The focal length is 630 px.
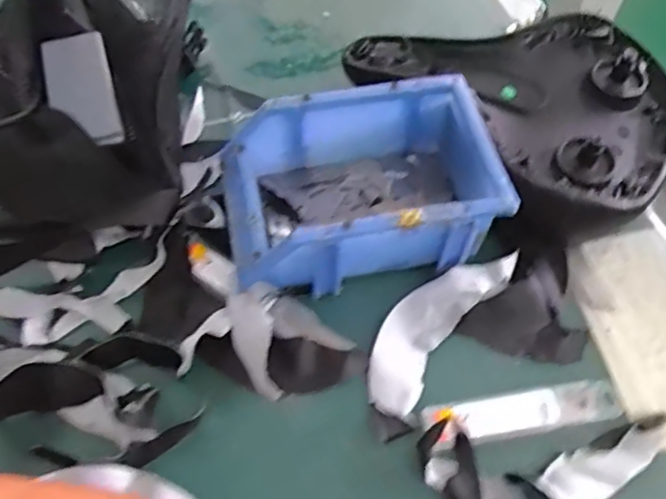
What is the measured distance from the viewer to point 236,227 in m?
0.433

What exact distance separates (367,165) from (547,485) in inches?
9.99

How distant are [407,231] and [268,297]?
103 mm

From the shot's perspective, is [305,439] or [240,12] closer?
[305,439]

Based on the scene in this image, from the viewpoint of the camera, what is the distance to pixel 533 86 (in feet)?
1.573

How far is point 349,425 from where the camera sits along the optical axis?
39.2 centimetres

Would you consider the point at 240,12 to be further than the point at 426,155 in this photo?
Yes

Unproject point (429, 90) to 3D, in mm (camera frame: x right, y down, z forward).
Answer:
(68, -113, 447)

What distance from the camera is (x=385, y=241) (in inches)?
15.65

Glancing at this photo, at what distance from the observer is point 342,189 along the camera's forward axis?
18.79 inches

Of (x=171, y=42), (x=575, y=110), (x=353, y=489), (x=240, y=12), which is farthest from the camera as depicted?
(x=240, y=12)

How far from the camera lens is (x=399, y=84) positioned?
1.456ft

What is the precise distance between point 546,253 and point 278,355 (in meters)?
0.204

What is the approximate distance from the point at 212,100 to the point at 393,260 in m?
0.236

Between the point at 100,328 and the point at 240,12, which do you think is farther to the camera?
the point at 240,12

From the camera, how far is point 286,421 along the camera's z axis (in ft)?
1.299

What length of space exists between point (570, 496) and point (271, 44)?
1.473 feet

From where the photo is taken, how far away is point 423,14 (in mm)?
722

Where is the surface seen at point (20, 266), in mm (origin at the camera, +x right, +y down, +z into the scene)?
(-217, 12, 427)

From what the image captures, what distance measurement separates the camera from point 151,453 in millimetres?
378

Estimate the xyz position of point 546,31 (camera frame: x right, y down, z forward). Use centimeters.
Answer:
(16.9, -17.3, 50.2)

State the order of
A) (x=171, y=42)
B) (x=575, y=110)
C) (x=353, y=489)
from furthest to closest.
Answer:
1. (x=575, y=110)
2. (x=171, y=42)
3. (x=353, y=489)

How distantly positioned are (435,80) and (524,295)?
0.161 m
